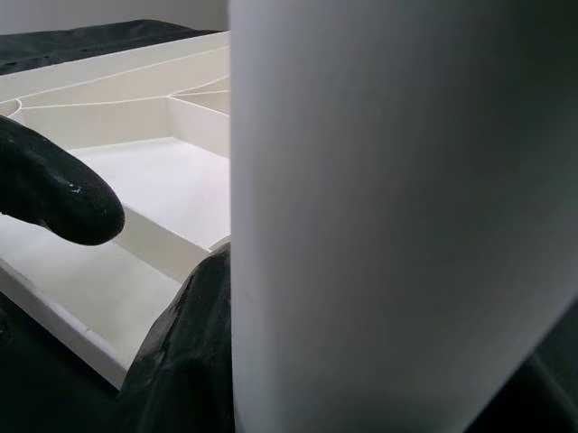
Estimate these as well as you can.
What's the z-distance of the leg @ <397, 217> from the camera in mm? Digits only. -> 51
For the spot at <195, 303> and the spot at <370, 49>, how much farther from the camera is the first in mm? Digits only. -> 21
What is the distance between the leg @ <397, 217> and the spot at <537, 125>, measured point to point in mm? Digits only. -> 20
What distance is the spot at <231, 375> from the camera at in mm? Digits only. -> 61
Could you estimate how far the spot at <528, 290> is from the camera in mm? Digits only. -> 60
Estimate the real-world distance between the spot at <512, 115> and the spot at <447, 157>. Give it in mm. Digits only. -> 9
